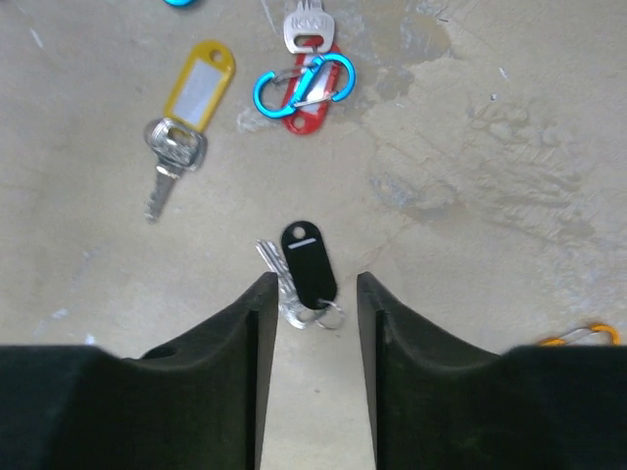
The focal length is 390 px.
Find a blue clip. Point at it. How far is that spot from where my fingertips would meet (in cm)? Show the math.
Where the fingertips would meet: at (317, 281), depth: about 15.0 cm
Blue clip: at (312, 69), depth: about 18.7 cm
Forward = object depth - fingertip depth = 18.7 - 15.0 = 3.7 cm
Right of the fingertips: about -0.3 cm
Down from the fingertips: about -9.9 cm
Total distance = sqrt(forward^2 + right^2 + down^2) = sqrt(3.7^2 + (-0.3)^2 + (-9.9)^2) = 10.6 cm
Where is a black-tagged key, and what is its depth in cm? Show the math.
Pixel: (301, 240)
Edges: (295, 222), (322, 308)
Size in the image = sqrt((322 - 295)^2 + (308 - 222)^2) = 90 px
Physical size: about 4.9 cm
Distance = focal length * physical size / size in the image = 390 * 4.9 / 90 = 21.2 cm
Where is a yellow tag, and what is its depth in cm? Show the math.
Pixel: (208, 72)
Edges: (182, 122), (221, 44)
Size in the image = sqrt((221 - 182)^2 + (122 - 44)^2) = 87 px
Physical size: about 4.3 cm
Distance = focal length * physical size / size in the image = 390 * 4.3 / 87 = 19.3 cm
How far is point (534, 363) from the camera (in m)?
0.034
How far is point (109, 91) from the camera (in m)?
0.192
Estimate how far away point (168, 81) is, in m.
0.192
